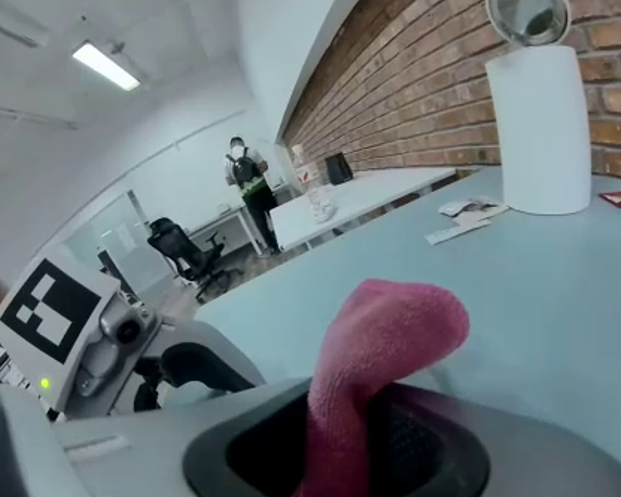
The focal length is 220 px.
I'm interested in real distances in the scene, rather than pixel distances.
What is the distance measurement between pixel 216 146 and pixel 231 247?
1636 mm

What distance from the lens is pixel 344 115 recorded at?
47.41 inches

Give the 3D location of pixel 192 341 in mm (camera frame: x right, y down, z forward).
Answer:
(-93, 70, 159)

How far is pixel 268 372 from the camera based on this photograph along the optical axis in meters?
0.192

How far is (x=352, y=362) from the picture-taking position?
85 millimetres

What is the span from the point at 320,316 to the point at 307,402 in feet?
0.501

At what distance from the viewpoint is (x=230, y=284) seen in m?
2.614

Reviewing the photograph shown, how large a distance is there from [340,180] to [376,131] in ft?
0.982

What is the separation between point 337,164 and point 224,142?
3027mm

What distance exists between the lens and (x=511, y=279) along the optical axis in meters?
0.156

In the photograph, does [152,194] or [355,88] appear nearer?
[355,88]

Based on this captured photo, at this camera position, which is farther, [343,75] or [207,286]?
[207,286]

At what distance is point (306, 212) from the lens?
836 millimetres

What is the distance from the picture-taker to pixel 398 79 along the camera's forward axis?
0.671 m

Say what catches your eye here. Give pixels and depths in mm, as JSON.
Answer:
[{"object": "pink cloth", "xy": [376, 334], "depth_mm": 89}]

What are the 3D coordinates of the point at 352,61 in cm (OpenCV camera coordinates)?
(16.3, -85.9, 86.6)

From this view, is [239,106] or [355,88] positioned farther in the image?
[239,106]

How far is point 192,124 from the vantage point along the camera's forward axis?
127.08 inches
